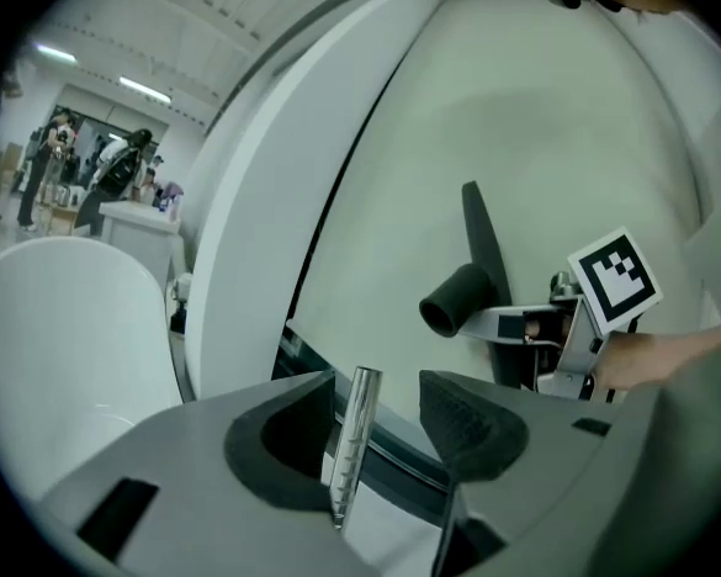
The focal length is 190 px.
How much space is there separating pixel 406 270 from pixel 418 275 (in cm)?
2.5

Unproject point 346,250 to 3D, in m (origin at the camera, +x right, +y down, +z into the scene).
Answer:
(-0.030, -0.082, 0.402)

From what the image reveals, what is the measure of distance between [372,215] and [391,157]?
0.149m

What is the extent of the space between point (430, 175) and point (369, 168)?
6.35 inches

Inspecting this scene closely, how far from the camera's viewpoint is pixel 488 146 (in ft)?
0.790

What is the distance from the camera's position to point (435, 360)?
10.68 inches

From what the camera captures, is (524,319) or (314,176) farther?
(314,176)

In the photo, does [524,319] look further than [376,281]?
No

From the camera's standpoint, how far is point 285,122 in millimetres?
281

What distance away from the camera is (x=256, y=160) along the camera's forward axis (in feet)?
0.928

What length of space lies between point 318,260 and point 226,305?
22.8cm

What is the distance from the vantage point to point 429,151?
0.310 metres

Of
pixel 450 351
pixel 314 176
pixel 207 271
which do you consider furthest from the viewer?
pixel 314 176

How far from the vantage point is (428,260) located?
29.7 centimetres

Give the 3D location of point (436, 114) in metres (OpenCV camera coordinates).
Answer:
(0.166, -0.395, 0.302)

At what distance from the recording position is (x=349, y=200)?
0.417 meters

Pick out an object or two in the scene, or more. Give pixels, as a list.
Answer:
- wand [353, 443]

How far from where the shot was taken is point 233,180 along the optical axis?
311 mm
